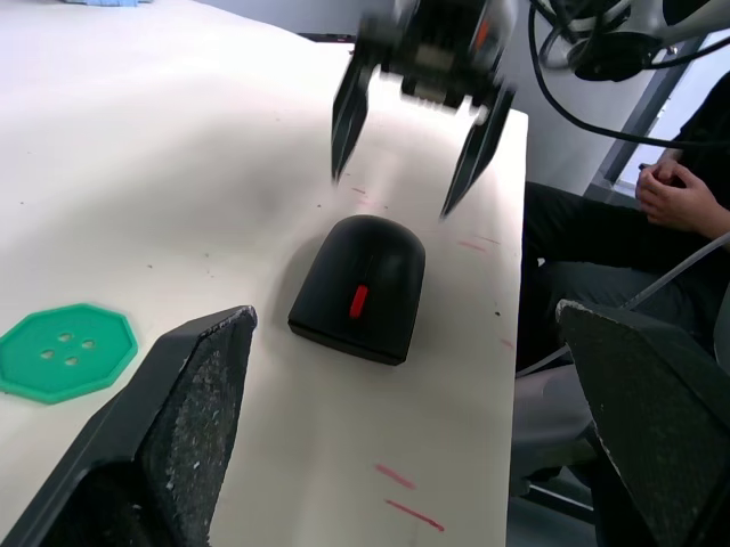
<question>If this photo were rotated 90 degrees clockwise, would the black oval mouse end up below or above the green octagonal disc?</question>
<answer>below</answer>
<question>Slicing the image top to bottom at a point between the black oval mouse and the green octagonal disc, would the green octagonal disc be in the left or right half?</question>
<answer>left</answer>
